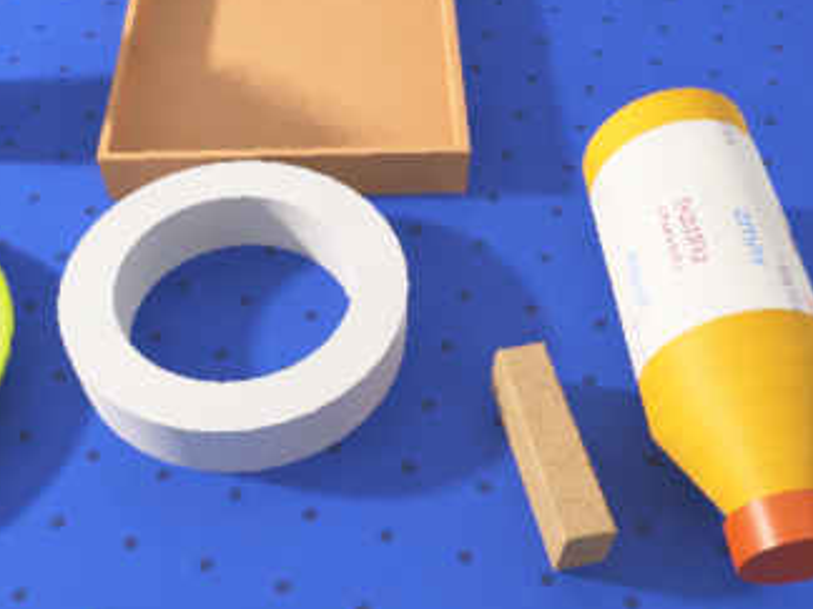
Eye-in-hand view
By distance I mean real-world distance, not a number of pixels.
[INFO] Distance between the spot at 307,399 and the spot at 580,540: 8.5 cm
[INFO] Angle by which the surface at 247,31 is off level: 0°
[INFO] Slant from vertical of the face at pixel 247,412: 90°
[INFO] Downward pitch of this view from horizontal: 51°
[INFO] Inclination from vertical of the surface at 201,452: 0°
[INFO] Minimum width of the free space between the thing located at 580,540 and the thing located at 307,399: 3.0 cm
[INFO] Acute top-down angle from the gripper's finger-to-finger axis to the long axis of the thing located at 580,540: 79°
